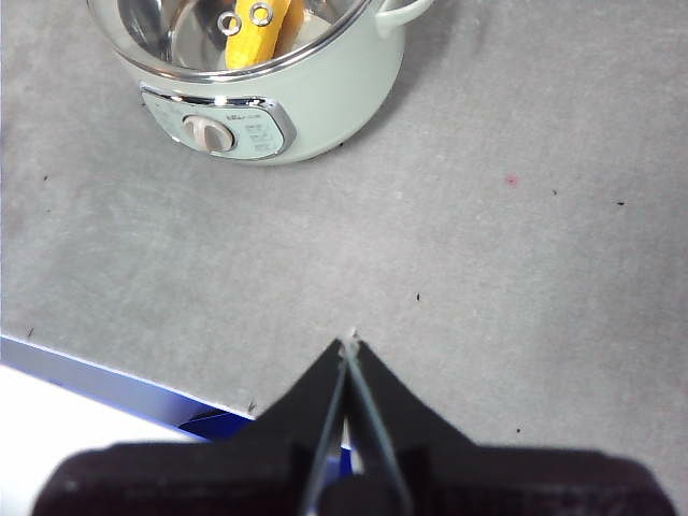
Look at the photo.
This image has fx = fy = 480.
what is distance of the corn located at (259, 32) to the camera Answer: Somewhere near 41 cm.
Camera-to-spot at (447, 363) range? Answer: The depth is 38 cm.
Estimate depth: the spot at (25, 92). Answer: Estimated at 53 cm.
In this picture, how far from the camera is the spot at (123, 84)? Answer: Estimated at 52 cm.
